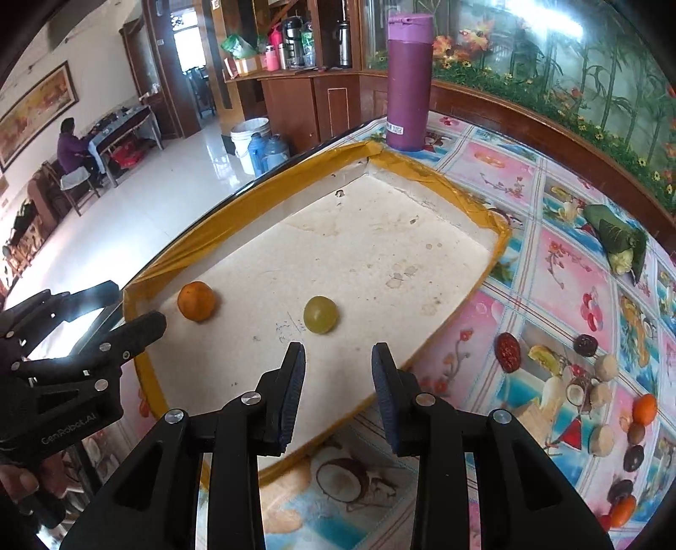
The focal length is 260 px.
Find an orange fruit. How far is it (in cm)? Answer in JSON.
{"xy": [195, 302], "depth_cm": 18.0}
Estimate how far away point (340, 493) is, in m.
0.120
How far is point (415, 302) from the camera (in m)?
0.194
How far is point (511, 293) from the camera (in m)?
0.193
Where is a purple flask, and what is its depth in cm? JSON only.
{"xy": [414, 73], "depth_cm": 25.0}
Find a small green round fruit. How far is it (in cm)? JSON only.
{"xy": [320, 316], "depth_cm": 17.3}
